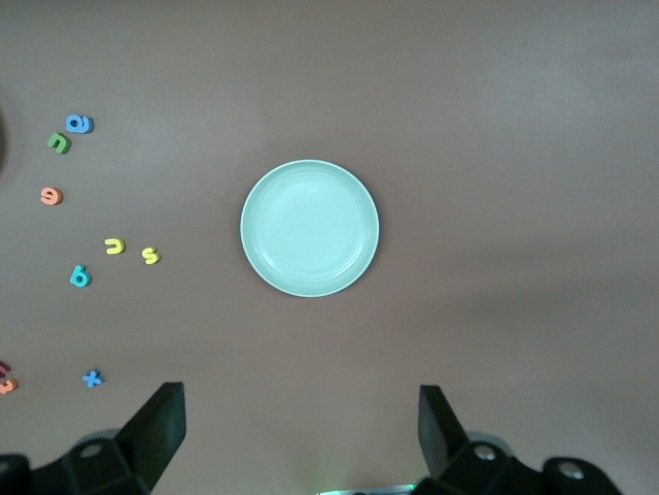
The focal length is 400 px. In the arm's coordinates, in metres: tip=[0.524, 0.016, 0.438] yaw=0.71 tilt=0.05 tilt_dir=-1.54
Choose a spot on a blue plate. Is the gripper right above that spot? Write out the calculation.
Blue plate: pixel (310, 226)
Spot straight below the gripper: (331, 243)
Offset right in the picture ~ -0.031 m
Offset up in the picture ~ 0.025 m
Picture right, in the arm's axes = (cos(yaw), sin(yaw)) = (cos(0.71), sin(0.71)) = (0.758, 0.652)
Picture up, in the arm's axes = (-sin(yaw), cos(yaw)) = (-0.652, 0.758)
Move = offset right * picture right + offset up * picture up = -0.031 * (0.758, 0.652) + 0.025 * (-0.652, 0.758) = (-0.040, -0.001) m
New position = tip + move = (0.524, 0.016) + (-0.040, -0.001) = (0.484, 0.015) m
Length of the move = sqrt((-0.040)**2 + (-0.001)**2) = 0.040 m
Lined up (within 0.02 m)? 0.040 >= 0.02, so no
